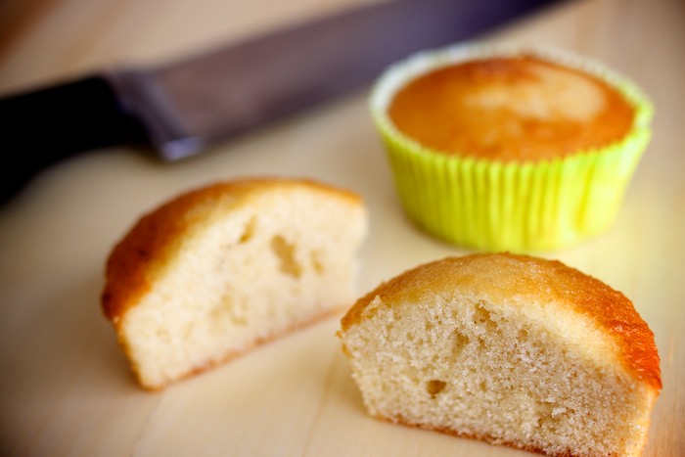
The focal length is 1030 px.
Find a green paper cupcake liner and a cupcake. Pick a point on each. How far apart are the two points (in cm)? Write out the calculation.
Green paper cupcake liner: at (509, 184), depth ≈ 24.6 cm
Cupcake: at (511, 144), depth ≈ 24.6 cm
Offset in the image plane ≈ 1.0 cm
Depth offset = 24.6 - 24.6 = 0.0 cm
Straight-line distance = √(offset in the image plane² + depth offset²) = √(1.0² + 0.0²) = 1.0 cm
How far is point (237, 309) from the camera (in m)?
0.234
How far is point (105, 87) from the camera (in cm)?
29.7
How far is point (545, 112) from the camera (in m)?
0.252
